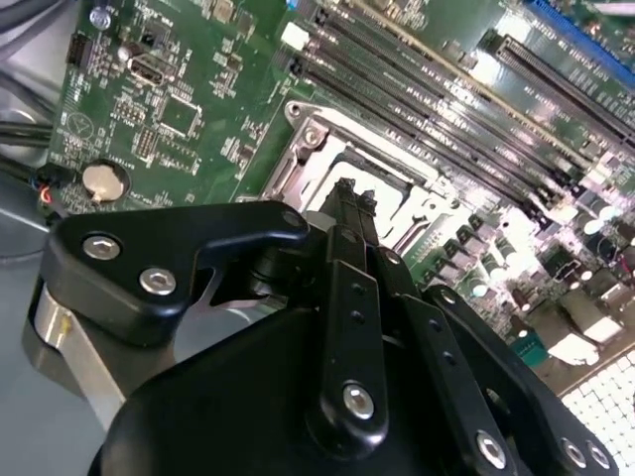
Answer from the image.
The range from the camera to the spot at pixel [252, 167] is 0.195m.
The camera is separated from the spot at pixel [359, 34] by 0.158m.
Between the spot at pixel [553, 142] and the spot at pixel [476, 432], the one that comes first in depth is the spot at pixel [476, 432].
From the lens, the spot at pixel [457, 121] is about 0.178m away.
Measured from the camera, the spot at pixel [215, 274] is 0.096m away.
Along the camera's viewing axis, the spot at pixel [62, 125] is 0.186m out.
